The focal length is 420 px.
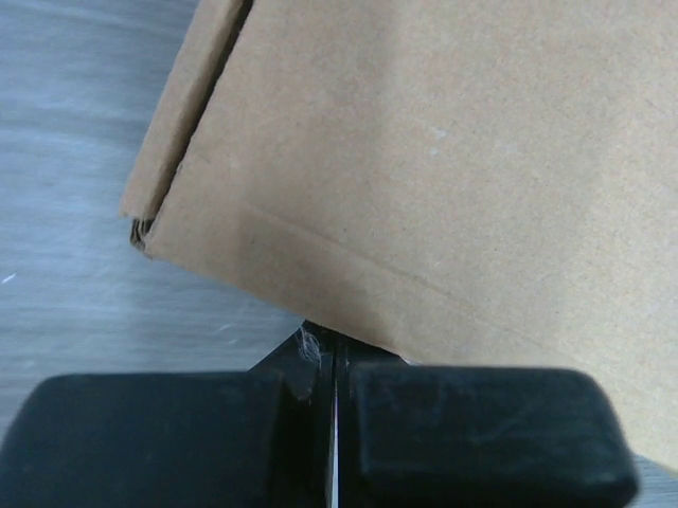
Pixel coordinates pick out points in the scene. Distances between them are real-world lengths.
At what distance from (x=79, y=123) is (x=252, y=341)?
8.8 centimetres

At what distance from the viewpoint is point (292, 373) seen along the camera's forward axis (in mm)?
81

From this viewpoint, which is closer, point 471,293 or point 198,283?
point 471,293

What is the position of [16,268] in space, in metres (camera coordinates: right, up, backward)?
(-0.101, -0.004, -0.128)

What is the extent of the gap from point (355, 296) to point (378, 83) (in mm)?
49

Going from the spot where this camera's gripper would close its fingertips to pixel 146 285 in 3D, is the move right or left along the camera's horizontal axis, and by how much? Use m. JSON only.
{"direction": "left", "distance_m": 0.061}

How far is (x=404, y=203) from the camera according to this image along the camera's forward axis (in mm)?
97

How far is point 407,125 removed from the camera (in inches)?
3.72

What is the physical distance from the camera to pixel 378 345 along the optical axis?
0.10 meters

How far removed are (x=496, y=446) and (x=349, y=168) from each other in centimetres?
7.3

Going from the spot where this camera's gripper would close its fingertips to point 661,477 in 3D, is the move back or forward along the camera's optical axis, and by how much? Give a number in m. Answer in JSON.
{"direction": "forward", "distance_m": 0.058}

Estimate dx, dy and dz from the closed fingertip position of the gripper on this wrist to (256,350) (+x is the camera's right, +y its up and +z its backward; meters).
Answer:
(-0.027, -0.017, 0.000)

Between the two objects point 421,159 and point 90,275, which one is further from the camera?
point 90,275

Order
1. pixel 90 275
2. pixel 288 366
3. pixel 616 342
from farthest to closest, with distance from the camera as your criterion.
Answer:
pixel 90 275, pixel 616 342, pixel 288 366

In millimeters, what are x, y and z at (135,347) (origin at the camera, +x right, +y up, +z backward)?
(-70, -31, -141)

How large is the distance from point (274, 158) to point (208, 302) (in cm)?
6.9

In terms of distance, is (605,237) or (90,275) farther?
(90,275)

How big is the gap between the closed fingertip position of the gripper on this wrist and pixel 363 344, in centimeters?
5.1

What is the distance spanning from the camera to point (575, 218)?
10.3cm

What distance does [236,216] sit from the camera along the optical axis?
0.10m

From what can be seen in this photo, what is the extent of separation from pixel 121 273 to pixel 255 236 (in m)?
0.07

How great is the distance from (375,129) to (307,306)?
0.04 meters

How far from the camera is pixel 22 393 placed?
13.8 centimetres

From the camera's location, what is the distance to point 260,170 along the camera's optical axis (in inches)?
3.68

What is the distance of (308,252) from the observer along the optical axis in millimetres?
97

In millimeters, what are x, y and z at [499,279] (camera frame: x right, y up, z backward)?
(39, -6, -102)

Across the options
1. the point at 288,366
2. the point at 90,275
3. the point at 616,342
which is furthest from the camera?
the point at 90,275
